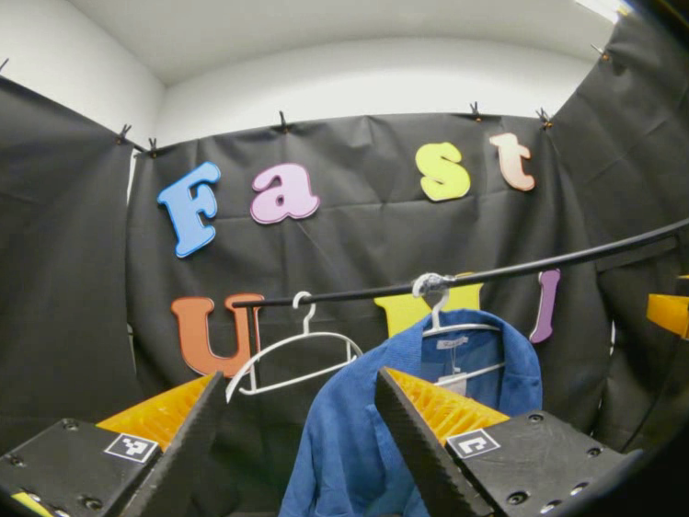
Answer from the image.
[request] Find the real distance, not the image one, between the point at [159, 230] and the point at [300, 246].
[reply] roughly 53.2 cm
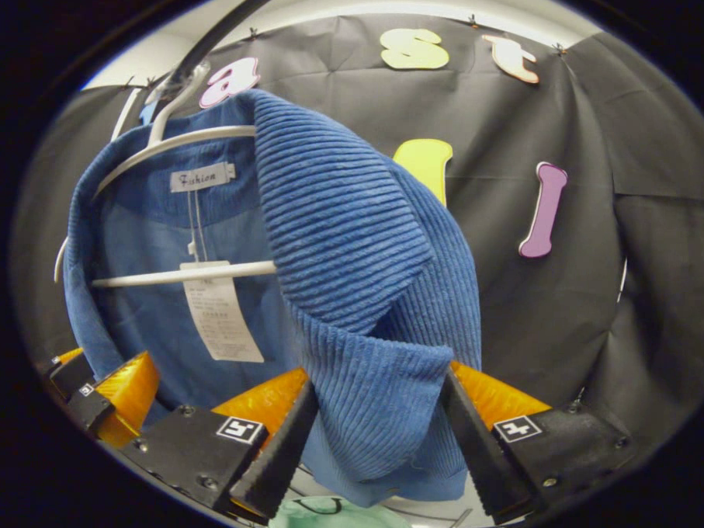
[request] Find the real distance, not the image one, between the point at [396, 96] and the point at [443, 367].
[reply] roughly 62.2 cm
